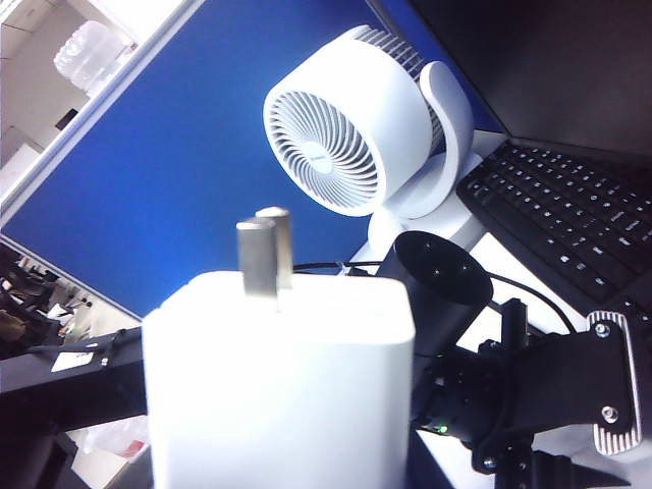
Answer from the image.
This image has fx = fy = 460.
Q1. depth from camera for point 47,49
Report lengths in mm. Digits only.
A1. 5222

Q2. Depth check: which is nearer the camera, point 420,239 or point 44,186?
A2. point 420,239

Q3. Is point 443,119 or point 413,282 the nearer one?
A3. point 413,282

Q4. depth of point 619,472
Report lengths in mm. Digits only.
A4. 327

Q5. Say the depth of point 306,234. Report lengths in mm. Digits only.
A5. 729

